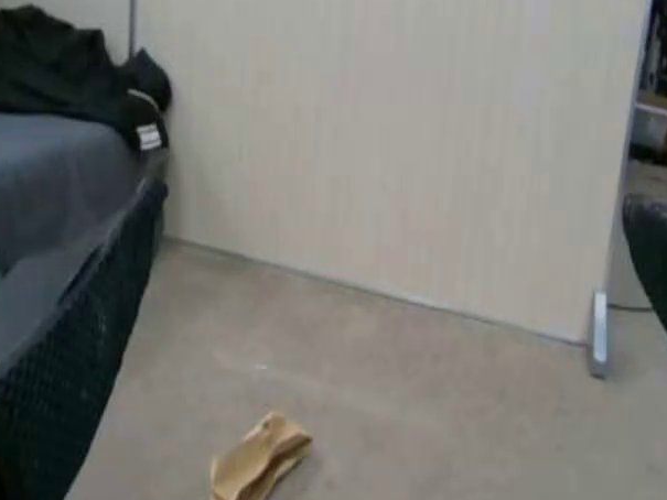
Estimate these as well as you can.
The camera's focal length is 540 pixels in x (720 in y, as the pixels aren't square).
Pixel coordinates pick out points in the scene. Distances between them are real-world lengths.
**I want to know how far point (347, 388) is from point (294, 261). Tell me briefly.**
Estimated: 0.49 m.

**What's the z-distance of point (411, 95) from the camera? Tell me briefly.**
Looks like 1.34 m.

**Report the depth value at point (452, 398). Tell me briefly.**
Maybe 1.08 m.

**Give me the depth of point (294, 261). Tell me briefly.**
1.51 m or so.

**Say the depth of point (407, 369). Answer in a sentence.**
It's roughly 1.15 m from the lens.

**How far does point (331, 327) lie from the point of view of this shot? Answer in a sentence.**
The camera is 1.27 m from point (331, 327).

